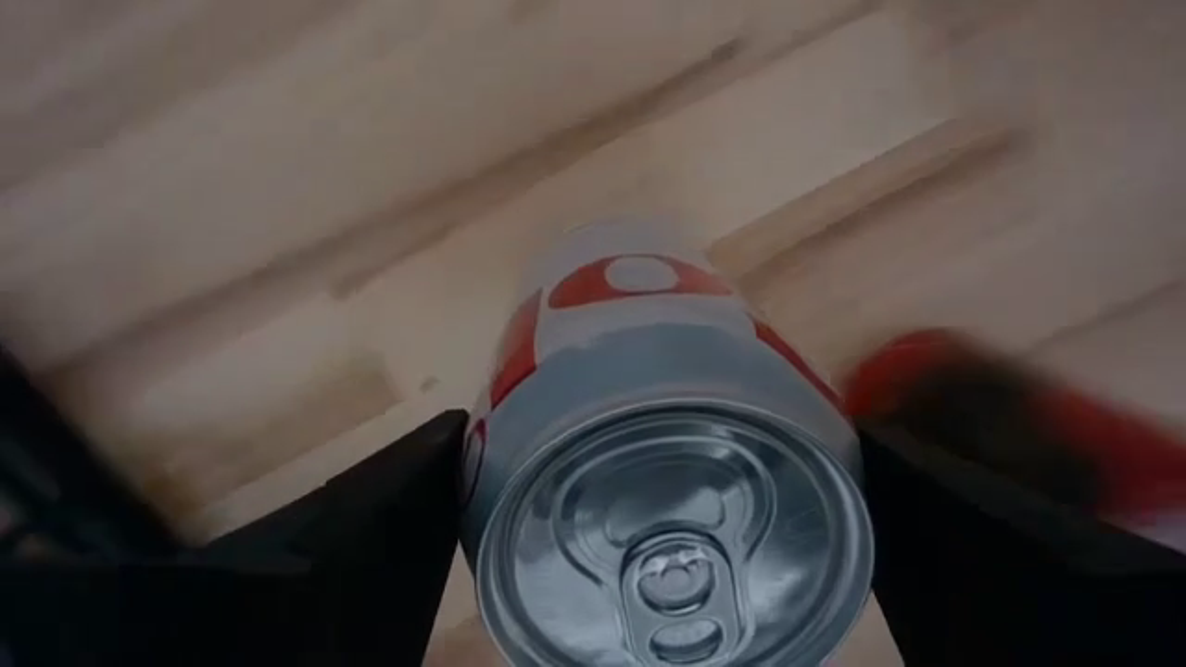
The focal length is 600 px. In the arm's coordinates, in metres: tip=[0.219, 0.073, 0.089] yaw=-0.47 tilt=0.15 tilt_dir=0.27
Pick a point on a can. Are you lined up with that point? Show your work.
Can: at (671, 501)
Spot straight below the gripper: (652, 443)
Error right in the picture ≈ -0.001 m
Error up in the picture ≈ 0.003 m
Picture right, in the arm's axes = (cos(yaw), sin(yaw)) = (cos(-0.47), sin(-0.47)) = (0.892, -0.453)
Picture up, in the arm's axes = (-sin(yaw), cos(yaw)) = (0.453, 0.892)
Move = error right * picture right + error up * picture up = -0.001 * (0.892, -0.453) + 0.003 * (0.453, 0.892) = (0.000, 0.003) m
New position = tip + move = (0.219, 0.073) + (0.000, 0.003) = (0.219, 0.076) m
Length of the move = sqrt(0.000^2 + 0.003^2) = 0.003 m
Lined up (within 0.02 m)? 0.003 < 0.02, so yes
